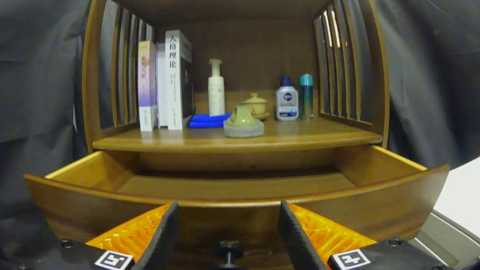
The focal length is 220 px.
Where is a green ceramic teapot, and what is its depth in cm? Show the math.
Pixel: (244, 121)
Endpoints: (224, 121), (262, 121)
Size in pixels = 262 − 224 = 38 px
Physical size ≈ 7.0 cm
Depth = focal length × physical size / size in pixels = 220 × 7.0 / 38 = 40.5 cm
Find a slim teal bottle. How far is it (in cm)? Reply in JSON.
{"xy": [307, 96], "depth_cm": 57.1}
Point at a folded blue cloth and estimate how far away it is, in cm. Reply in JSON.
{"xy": [208, 121], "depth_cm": 51.8}
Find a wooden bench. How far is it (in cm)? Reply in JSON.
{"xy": [333, 138], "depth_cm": 33.6}
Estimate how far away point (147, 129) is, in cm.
47.6
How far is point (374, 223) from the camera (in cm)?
15.5
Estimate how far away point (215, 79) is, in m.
0.56
